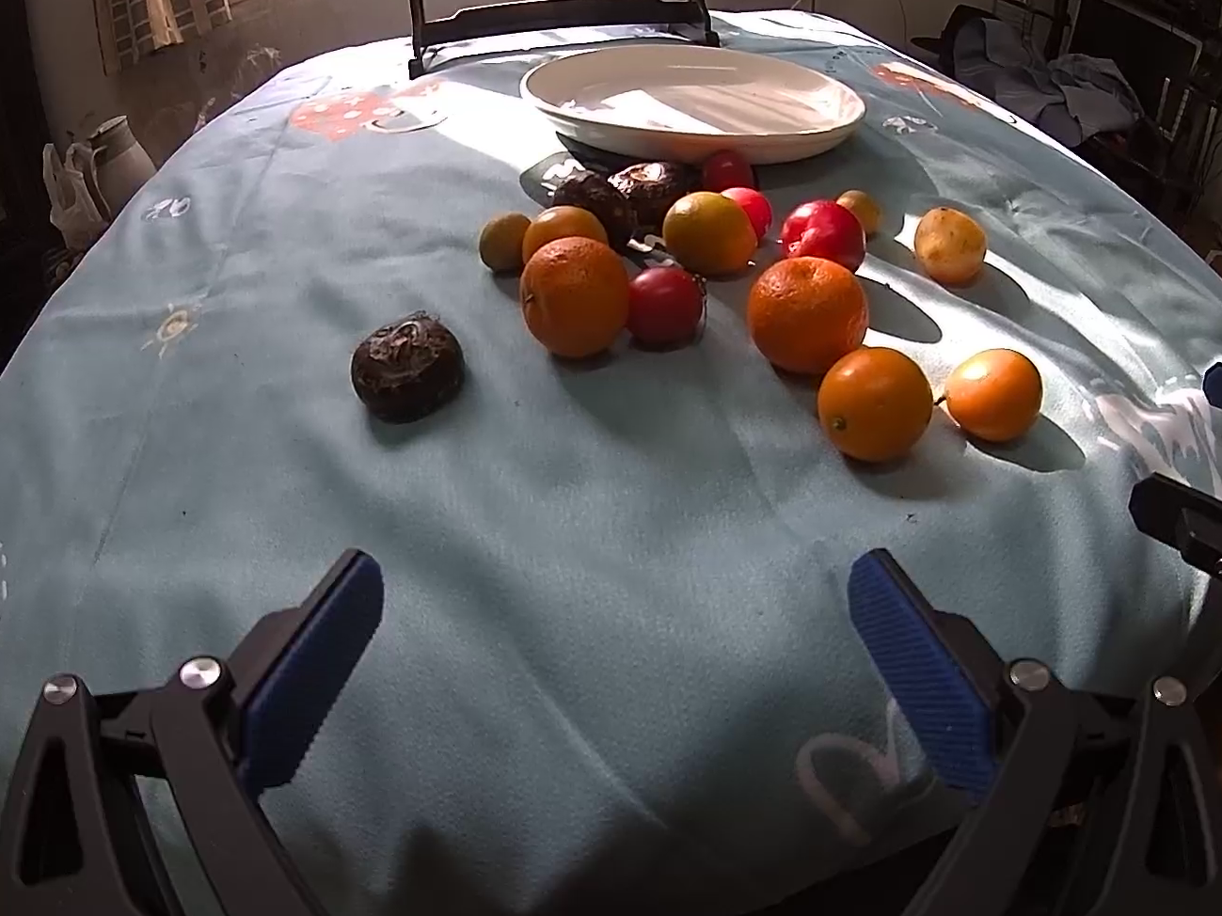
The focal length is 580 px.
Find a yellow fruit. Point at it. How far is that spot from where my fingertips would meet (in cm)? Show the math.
Where the fingertips would meet: at (612, 538), depth: about 13.1 cm
Yellow fruit: at (709, 234), depth: about 24.3 cm
Forward = object depth - fingertip depth = 24.3 - 13.1 = 11.2 cm
Right of the fingertips: about 4.2 cm
Down from the fingertips: about -10.1 cm
Straight-line distance = sqrt(forward^2 + right^2 + down^2) = sqrt(11.2^2 + 4.2^2 + (-10.1)^2) = 15.7 cm
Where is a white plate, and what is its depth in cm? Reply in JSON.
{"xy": [647, 102], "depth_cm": 42.2}
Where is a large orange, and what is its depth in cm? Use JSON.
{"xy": [809, 315], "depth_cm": 19.1}
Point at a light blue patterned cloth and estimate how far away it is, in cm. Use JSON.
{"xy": [615, 705], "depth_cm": 11.5}
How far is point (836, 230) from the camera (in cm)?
23.5
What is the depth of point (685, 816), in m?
0.10
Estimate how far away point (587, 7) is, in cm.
59.4
